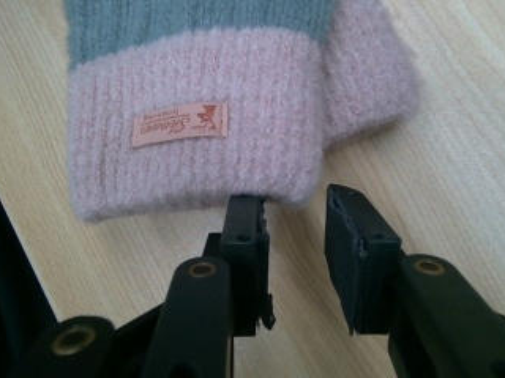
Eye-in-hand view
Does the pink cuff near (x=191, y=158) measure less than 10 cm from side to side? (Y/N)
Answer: Y.
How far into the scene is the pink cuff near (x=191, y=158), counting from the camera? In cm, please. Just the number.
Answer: 10.6
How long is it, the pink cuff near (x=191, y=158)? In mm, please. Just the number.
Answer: 81
